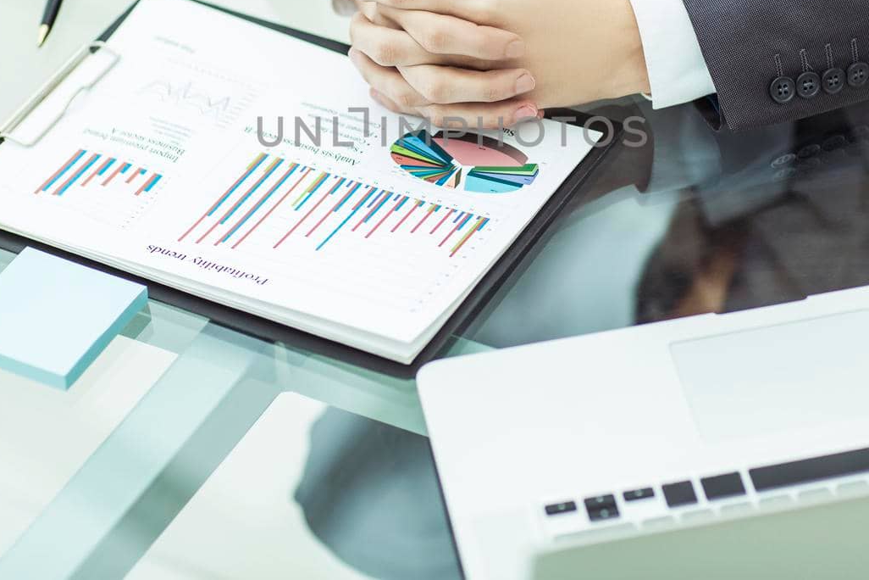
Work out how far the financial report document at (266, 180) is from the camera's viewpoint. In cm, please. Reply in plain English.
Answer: The depth of the financial report document at (266, 180) is 110.2 cm.
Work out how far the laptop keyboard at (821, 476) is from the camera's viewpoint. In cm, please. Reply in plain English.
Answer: The depth of the laptop keyboard at (821, 476) is 90.8 cm.
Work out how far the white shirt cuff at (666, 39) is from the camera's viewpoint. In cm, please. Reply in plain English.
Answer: The depth of the white shirt cuff at (666, 39) is 114.7 cm.
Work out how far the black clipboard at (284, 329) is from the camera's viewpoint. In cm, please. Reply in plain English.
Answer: The depth of the black clipboard at (284, 329) is 104.3 cm.
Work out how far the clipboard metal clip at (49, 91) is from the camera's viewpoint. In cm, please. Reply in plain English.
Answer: The depth of the clipboard metal clip at (49, 91) is 116.2 cm.
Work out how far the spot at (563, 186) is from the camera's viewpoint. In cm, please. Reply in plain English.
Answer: The depth of the spot at (563, 186) is 110.8 cm.
